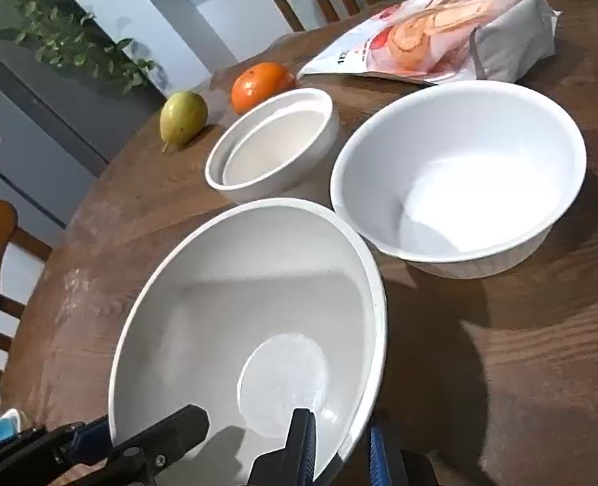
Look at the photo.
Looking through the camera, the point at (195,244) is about 7.8 inches away.
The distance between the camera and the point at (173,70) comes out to 51.8 inches.
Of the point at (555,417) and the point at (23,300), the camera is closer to the point at (555,417).
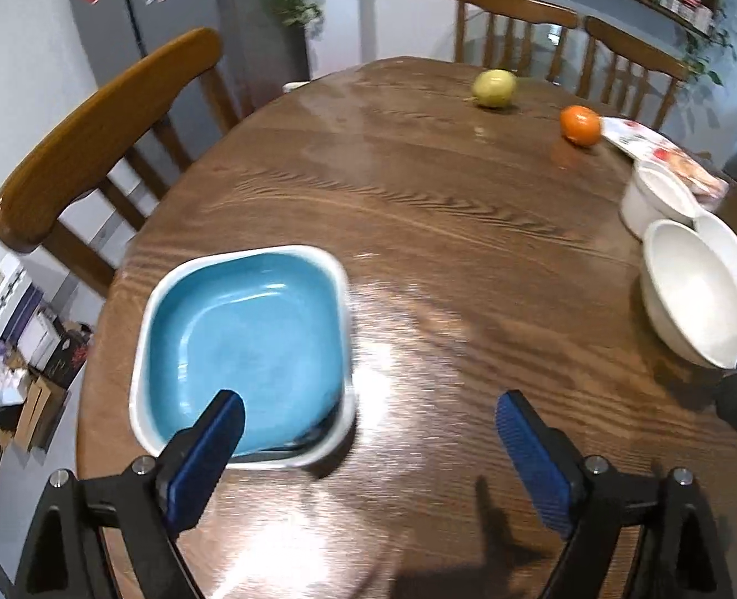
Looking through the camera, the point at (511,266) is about 10.1 inches away.
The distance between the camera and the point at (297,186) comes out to 12.4 inches.
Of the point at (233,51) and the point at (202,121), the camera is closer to the point at (233,51).
